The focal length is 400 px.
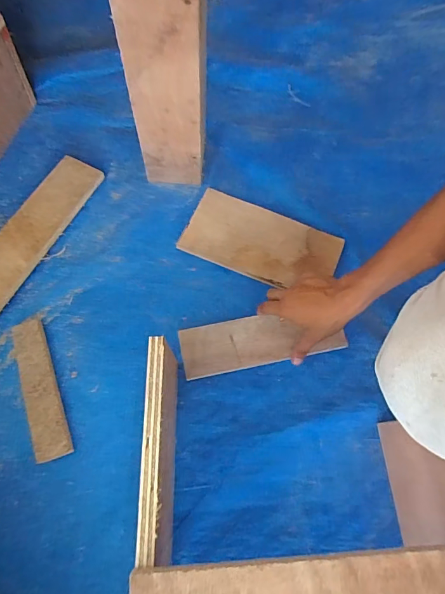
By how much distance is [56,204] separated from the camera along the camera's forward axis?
2.310 ft

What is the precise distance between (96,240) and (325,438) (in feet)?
1.636

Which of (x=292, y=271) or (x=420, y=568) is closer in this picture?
(x=420, y=568)

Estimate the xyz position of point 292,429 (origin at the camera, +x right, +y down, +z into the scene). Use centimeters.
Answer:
(10.4, 19.7, 58.7)

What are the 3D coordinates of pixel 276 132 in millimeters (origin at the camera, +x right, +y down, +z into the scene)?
(107, -325, 790)

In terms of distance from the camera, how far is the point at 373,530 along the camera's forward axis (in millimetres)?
552

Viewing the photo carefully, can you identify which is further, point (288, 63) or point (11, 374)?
point (288, 63)

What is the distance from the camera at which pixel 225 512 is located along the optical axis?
55.1cm

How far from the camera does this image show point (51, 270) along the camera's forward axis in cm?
67.5

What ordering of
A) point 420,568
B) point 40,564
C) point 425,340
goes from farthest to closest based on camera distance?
point 40,564
point 420,568
point 425,340

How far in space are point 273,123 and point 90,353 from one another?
564 mm

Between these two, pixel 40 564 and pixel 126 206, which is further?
pixel 126 206

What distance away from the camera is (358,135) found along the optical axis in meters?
0.801

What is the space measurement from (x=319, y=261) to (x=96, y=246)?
1.269ft

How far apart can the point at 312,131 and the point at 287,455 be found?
60.9 centimetres

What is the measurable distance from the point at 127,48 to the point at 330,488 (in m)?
0.649

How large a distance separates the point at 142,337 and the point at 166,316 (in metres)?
0.051

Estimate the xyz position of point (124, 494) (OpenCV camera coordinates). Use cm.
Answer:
(-14.0, 28.0, 55.8)

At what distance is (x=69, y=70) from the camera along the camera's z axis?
85.1 centimetres

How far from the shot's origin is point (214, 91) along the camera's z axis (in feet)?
2.654

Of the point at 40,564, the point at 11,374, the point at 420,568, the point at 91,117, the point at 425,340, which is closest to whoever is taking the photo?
the point at 425,340

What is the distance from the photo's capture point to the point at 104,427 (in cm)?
58.8

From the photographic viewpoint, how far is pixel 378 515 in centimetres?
55.8
